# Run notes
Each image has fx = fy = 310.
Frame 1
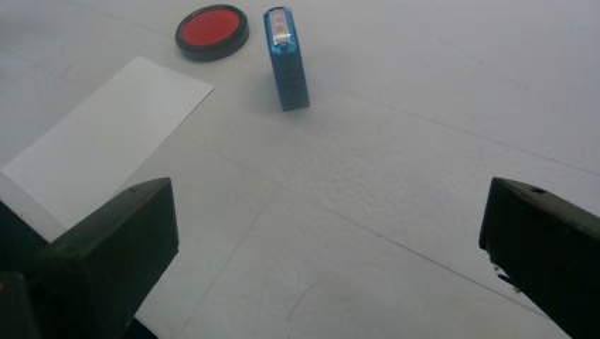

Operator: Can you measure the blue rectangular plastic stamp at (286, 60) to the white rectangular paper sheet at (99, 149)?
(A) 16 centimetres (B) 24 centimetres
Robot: (A) 16 centimetres
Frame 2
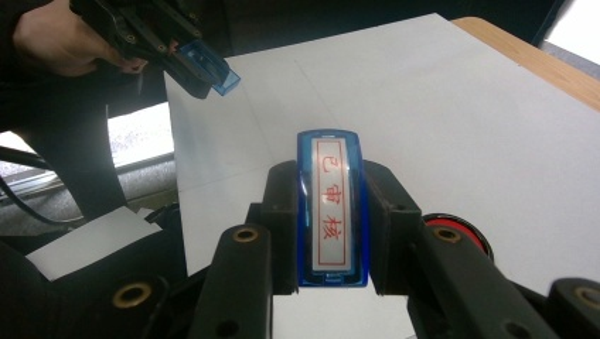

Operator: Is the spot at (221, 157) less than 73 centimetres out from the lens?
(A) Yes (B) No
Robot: (A) Yes
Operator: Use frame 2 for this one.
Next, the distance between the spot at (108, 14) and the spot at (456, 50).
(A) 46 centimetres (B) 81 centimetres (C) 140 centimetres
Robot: (A) 46 centimetres
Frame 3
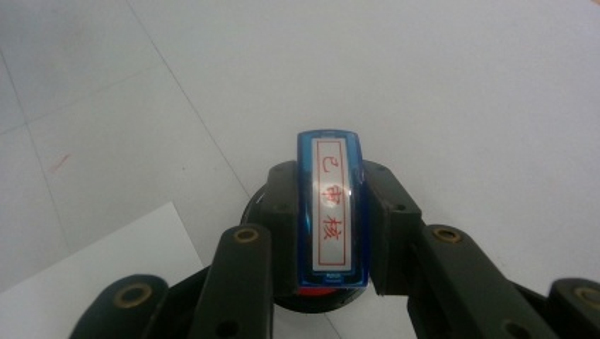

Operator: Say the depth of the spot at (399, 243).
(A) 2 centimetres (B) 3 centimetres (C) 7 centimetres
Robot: (C) 7 centimetres
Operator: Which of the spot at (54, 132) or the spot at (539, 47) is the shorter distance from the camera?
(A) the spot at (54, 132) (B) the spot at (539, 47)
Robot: (A) the spot at (54, 132)
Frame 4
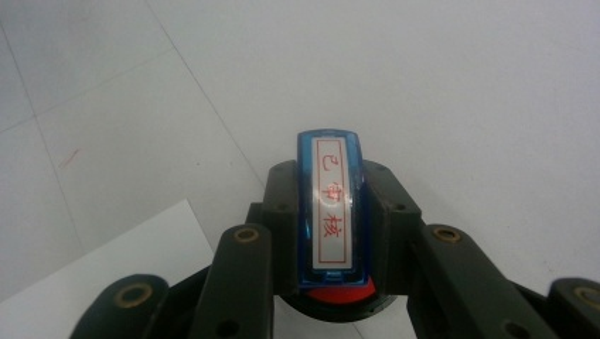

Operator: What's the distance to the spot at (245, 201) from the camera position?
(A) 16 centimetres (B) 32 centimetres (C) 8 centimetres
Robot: (A) 16 centimetres
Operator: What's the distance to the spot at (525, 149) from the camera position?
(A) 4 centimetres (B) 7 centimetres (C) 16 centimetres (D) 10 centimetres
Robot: (C) 16 centimetres
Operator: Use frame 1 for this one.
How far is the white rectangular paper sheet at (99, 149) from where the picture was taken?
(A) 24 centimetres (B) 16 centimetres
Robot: (A) 24 centimetres
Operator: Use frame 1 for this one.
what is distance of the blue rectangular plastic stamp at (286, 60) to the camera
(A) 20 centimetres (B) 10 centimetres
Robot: (A) 20 centimetres
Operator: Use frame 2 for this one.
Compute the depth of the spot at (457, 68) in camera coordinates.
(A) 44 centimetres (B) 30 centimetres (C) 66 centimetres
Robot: (A) 44 centimetres
